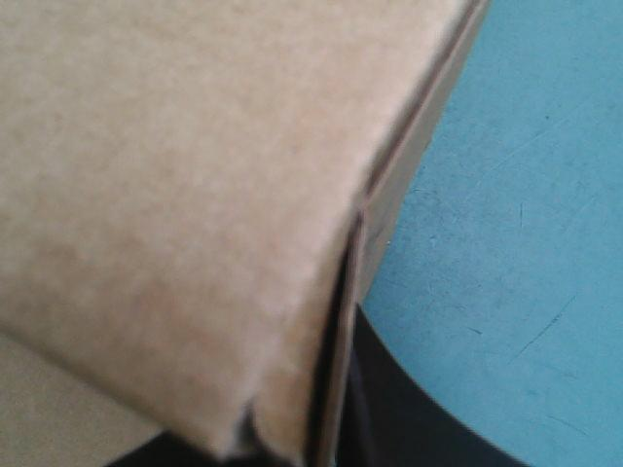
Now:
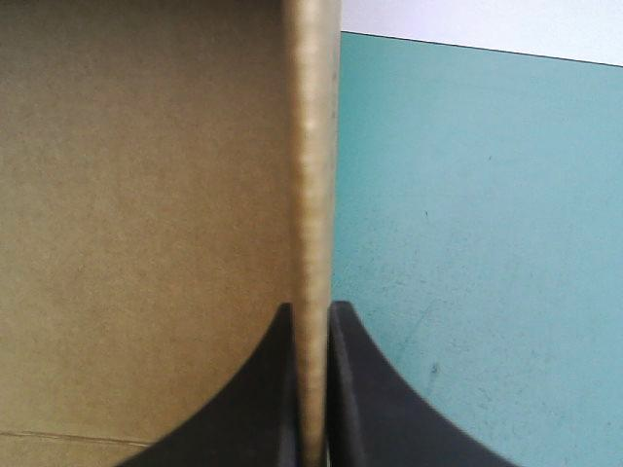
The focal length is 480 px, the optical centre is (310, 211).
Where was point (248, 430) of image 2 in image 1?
on the gripper
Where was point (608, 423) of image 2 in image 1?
out of view
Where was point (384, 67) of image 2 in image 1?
out of view
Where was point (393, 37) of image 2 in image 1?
out of view
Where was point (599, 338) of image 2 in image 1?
out of view
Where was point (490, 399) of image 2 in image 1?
out of view
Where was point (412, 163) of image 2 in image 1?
out of view
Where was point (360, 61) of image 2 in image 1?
out of view
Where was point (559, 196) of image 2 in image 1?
out of view
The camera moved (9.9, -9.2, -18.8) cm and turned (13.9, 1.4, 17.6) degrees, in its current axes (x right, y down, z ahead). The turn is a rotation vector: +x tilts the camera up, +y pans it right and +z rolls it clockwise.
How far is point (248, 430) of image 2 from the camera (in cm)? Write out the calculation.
Same point in image 1: it moves with the camera, so can't triangulate
Depth by eye ~ 6.8 cm
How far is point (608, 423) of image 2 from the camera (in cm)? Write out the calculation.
Same point in image 1: out of view, so can't triangulate
Depth by eye ~ 37.5 cm
